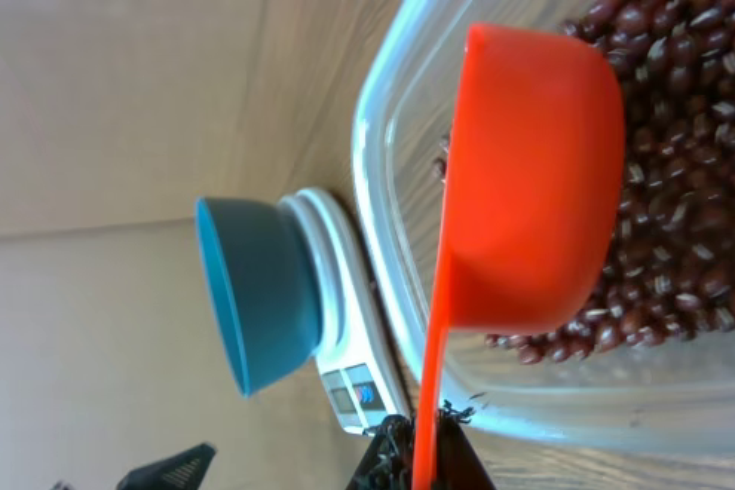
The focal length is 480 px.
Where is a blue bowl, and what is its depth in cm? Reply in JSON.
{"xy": [256, 260], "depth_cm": 33.5}
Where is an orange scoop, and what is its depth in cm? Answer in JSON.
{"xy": [536, 141], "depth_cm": 9.4}
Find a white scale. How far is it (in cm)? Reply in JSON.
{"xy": [352, 355], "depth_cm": 38.5}
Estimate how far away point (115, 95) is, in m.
0.58
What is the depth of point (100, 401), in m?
1.00
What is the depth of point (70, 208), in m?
0.85
